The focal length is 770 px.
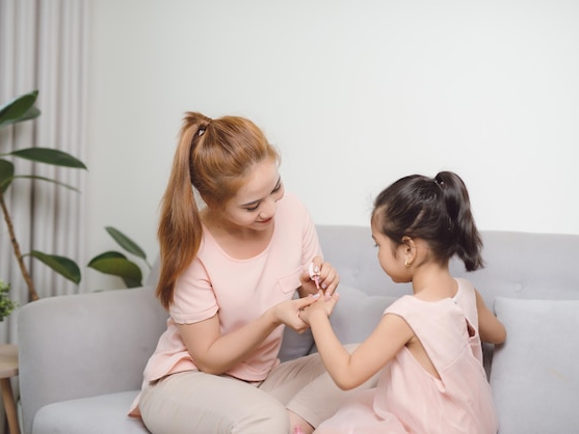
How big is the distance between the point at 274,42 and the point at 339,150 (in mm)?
495

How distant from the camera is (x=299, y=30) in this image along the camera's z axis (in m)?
2.76

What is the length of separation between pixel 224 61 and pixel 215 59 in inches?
1.9

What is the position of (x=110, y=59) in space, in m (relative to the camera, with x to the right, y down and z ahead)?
(-0.78, -0.69, 3.36)

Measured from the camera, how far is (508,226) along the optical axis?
2.34m

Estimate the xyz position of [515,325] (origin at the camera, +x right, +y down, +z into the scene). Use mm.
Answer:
(549, 265, 1873)

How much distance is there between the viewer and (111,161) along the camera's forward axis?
336 centimetres

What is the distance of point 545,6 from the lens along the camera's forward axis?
88.7 inches

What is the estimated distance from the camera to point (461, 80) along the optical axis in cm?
239

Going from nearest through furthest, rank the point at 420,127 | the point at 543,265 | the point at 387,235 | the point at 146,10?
1. the point at 387,235
2. the point at 543,265
3. the point at 420,127
4. the point at 146,10

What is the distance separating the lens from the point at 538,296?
2017mm

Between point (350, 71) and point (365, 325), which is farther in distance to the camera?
point (350, 71)

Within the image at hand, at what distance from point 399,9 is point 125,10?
4.43 feet

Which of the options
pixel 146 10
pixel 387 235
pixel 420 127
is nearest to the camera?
pixel 387 235

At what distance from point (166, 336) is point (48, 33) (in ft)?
5.39

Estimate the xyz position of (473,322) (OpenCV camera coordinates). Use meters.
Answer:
(0.41, 0.24, 1.72)

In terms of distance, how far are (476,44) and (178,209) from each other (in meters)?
1.11

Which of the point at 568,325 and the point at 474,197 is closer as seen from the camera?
the point at 568,325

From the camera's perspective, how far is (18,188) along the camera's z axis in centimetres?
303

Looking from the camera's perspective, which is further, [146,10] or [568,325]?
[146,10]

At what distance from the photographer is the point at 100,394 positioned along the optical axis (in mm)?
2217

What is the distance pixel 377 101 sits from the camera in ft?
8.46

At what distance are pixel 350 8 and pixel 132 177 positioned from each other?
1.23m
